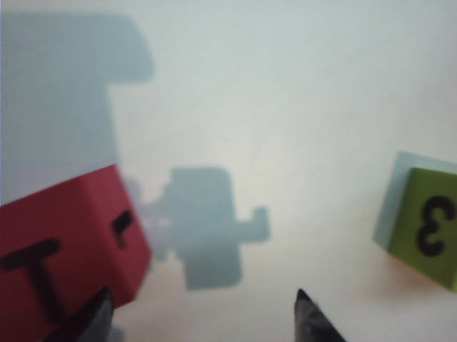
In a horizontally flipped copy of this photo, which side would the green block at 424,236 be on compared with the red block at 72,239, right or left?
left
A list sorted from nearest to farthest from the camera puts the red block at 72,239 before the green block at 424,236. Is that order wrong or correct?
correct
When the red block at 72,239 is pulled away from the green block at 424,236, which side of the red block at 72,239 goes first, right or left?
left
